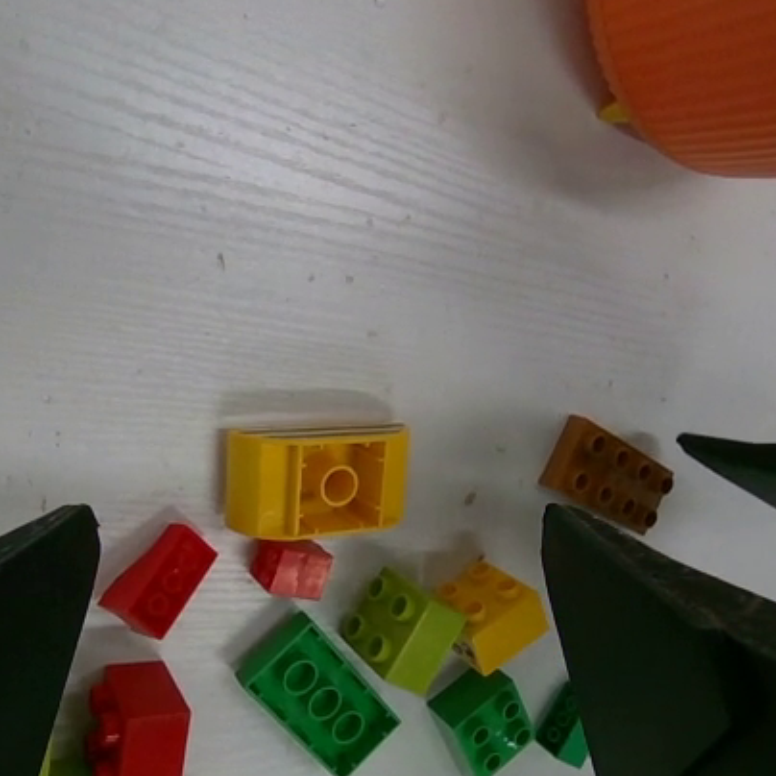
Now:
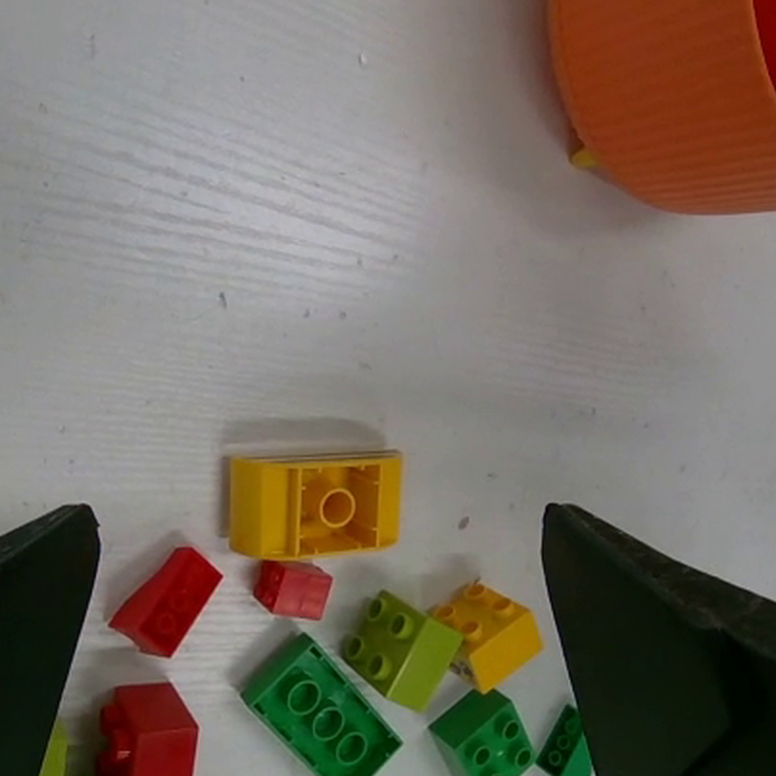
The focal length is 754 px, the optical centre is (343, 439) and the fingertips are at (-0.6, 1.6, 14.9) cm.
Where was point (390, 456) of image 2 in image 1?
[396, 431]
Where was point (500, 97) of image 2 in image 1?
[527, 42]
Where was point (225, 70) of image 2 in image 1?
[227, 6]
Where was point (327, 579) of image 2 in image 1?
[327, 558]
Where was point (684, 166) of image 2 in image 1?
[725, 125]
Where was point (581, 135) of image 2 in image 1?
[612, 87]
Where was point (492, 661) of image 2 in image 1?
[495, 643]
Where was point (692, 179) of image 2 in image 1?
[732, 140]
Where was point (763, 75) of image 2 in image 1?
out of view
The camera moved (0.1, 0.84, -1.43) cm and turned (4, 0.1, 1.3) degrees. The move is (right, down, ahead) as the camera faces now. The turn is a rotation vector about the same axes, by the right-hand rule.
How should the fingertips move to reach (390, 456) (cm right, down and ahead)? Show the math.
Same point in image 1: (396, 431)
Lens distortion: small
Corrected for the turn = (396, 431) rotated by (-4, -0.1, -1.3) degrees = (395, 482)
Disparity in y = 482 - 456 = 26 px
Pixels from centre = 482 - 439 = 43 px
Depth = (focal length * move down - pixels from centre * move ahead) / disparity = (754 * 0.84 - 43 * (-1.43)) / 26 = (633.36 - (-61.49)) / 26 = 694.85 / 26 = 26.7 cm
Right of the camera = (x - centre x) * depth / focal length = (390 - 343) * 26.7 / 754 = 1.7 cm
Down from the camera = (y - centre y) * depth / focal length = (456 - 439) * 26.7 / 754 = 0.6 cm
Offset = (right, down, depth) - fingertips = (1.7, 0.6, 26.7) - (-0.6, 1.6, 14.9) = (2.3, -1.0, 11.8) cm
Between the fingers? no
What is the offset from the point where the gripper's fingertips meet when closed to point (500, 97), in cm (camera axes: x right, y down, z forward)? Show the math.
Same point in image 1: (527, 42)
Lens distortion: small, but the shift is too small to rely on once the turn is undone
Estimated depth ~ 27.9 cm
Right of the camera ~ 5.9 cm
Down from the camera ~ -12.8 cm
Offset = (right, down, depth) - fingertips = (5.9, -12.8, 27.9) - (-0.6, 1.6, 14.9) = (6.5, -14.4, 13.0) cm
Between the fingers? no
